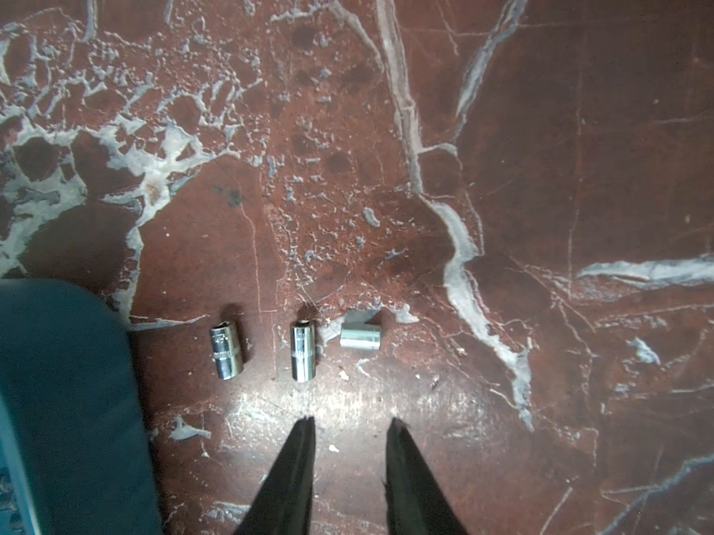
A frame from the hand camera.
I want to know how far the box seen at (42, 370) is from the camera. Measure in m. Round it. Around 0.11 meters.
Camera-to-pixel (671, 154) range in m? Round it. I'd say 0.13 meters.
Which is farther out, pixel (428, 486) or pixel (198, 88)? The more distant is pixel (198, 88).
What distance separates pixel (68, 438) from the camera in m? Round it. 0.12 meters, roughly.
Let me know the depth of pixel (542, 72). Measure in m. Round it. It's about 0.13 meters away.
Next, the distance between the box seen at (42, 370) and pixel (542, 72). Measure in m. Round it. roughly 0.23 meters
